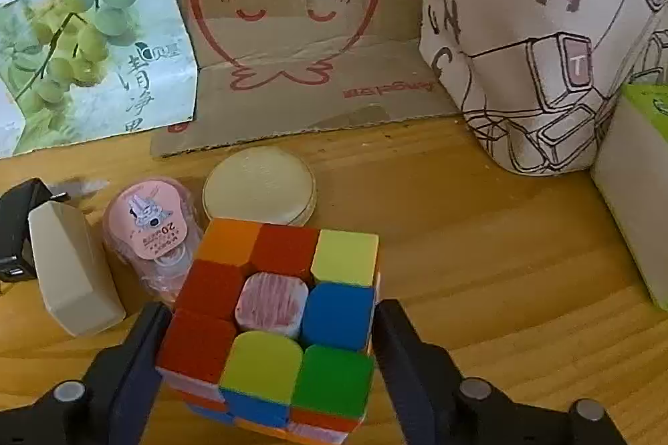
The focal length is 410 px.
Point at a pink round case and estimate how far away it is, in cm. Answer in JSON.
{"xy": [151, 231], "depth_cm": 18.3}
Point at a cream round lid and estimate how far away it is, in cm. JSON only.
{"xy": [261, 184], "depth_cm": 19.1}
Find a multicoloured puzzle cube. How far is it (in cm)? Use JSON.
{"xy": [275, 331], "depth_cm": 10.1}
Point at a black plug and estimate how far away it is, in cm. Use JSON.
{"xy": [11, 230], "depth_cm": 19.0}
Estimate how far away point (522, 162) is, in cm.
18.1
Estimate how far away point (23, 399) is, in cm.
15.1
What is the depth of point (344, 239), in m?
0.118
